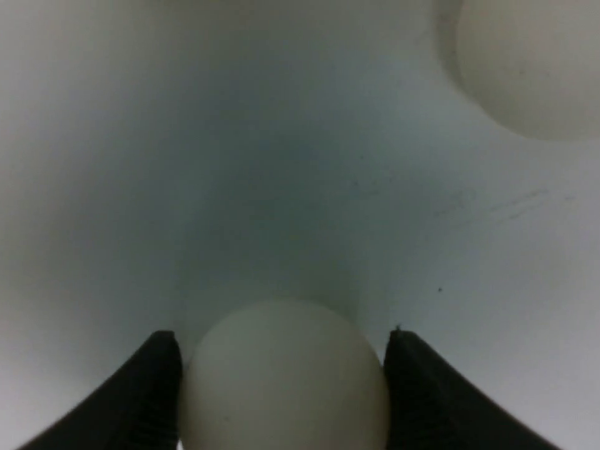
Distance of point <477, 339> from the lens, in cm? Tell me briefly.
From the lens, point <477, 339> is about 14.3 centimetres away.
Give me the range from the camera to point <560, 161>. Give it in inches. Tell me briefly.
The distance between the lens and point <560, 161> is 5.6 inches.
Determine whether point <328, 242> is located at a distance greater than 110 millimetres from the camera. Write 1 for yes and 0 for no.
1
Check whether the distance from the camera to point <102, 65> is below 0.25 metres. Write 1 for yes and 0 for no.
1
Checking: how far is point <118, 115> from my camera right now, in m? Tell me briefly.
Relative to the camera, point <118, 115> sits at a depth of 0.124 metres.
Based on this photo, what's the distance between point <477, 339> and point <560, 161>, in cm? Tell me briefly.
Point <477, 339> and point <560, 161> are 4.8 centimetres apart.
